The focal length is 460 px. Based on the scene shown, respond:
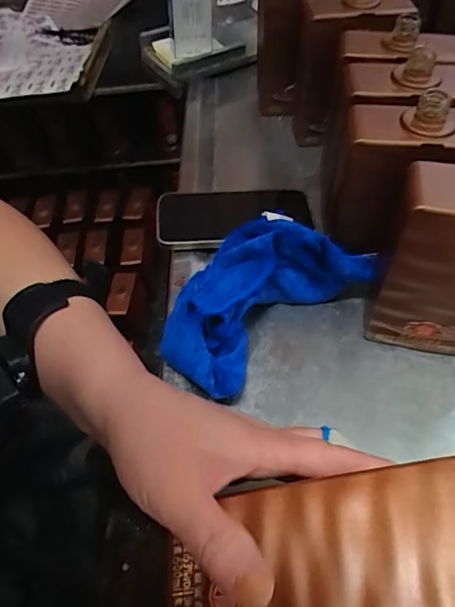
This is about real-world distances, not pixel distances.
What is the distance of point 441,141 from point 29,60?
0.96m

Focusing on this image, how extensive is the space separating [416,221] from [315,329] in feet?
0.48

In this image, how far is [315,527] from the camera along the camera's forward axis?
0.21 meters

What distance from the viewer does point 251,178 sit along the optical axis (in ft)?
1.73

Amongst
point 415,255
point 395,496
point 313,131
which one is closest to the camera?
point 395,496

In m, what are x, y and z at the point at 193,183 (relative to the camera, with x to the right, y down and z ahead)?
(-0.039, -0.139, 0.528)

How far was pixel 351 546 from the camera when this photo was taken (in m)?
0.20

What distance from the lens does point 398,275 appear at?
1.047ft

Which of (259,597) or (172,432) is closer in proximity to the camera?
(259,597)

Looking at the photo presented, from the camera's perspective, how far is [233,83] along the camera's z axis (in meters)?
0.64

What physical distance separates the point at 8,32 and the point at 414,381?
3.856 feet

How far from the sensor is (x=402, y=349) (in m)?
0.38

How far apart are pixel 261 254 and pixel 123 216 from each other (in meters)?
0.76

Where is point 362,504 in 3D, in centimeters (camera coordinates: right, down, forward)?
(6.1, 9.1, 21.0)

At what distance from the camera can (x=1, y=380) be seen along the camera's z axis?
28.3 cm

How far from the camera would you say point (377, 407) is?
359mm

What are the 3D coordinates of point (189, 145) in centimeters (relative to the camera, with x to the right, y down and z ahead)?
(-4.5, -18.7, 54.0)

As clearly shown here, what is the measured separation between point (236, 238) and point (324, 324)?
0.11 m

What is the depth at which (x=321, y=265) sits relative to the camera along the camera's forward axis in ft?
1.26

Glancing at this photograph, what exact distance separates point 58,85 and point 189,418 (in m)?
0.85

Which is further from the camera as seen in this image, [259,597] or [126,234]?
[126,234]

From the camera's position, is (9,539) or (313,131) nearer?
(9,539)

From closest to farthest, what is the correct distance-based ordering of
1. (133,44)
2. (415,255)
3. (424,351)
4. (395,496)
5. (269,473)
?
(395,496), (269,473), (415,255), (424,351), (133,44)
